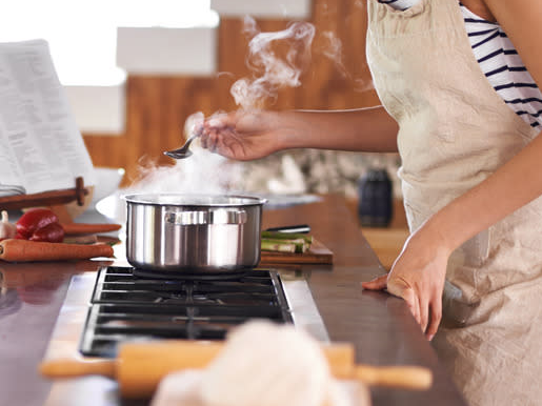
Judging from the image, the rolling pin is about 0.4 m long.
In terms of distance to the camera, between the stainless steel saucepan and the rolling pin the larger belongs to the stainless steel saucepan.
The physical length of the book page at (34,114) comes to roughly 0.3 m.
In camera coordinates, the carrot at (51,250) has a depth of 1.9 m.
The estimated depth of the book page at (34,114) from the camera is 2.2 m.
